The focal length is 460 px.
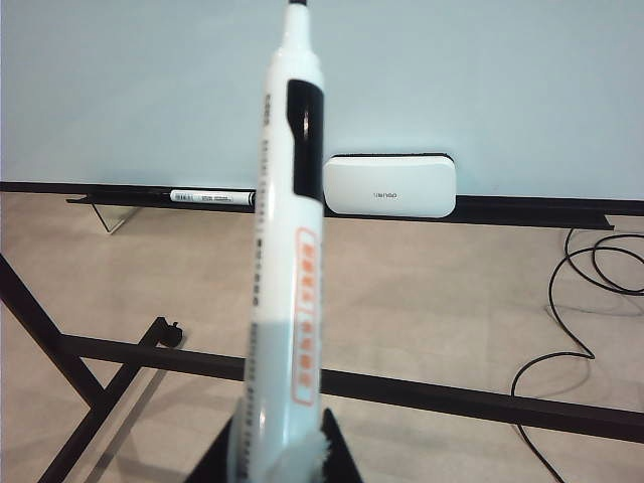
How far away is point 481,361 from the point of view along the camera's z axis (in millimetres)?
1090

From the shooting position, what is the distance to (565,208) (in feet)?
1.387

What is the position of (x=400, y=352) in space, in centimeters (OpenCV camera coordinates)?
(18.4, 28.3, 115.0)

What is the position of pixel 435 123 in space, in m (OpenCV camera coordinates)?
(0.096, -0.105, 0.412)

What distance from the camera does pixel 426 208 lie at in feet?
1.436

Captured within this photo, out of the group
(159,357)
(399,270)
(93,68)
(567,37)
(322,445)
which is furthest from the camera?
(399,270)

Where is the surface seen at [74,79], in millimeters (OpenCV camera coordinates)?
(-273, -173, 497)

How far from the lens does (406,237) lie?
58.90 inches

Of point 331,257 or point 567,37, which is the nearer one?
point 567,37

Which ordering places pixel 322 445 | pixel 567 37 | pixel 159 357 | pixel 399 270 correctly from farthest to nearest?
pixel 399 270, pixel 159 357, pixel 567 37, pixel 322 445

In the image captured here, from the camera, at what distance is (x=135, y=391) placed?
119.7 cm

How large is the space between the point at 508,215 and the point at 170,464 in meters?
0.942

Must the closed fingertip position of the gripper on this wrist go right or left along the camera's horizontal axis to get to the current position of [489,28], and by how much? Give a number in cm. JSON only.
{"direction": "right", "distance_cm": 13.3}

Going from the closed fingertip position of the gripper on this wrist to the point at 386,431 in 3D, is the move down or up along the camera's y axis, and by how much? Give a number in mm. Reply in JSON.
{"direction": "down", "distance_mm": 376}

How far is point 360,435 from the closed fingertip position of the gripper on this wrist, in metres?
0.985

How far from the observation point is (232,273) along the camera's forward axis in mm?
1509

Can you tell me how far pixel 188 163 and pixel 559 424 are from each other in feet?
1.987

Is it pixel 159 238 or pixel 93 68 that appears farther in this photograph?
pixel 159 238

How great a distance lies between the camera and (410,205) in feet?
1.438

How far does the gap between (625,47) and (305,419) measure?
37.4 centimetres

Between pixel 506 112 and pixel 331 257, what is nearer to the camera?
pixel 506 112

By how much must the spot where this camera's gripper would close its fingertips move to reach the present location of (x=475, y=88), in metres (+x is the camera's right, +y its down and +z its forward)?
(0.132, -0.164, 0.287)

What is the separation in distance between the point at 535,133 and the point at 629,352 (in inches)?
35.33

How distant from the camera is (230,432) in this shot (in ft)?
0.281

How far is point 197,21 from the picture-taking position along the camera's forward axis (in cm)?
41.5

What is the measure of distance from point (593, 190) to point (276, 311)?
0.408 meters

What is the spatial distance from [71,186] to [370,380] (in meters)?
0.511
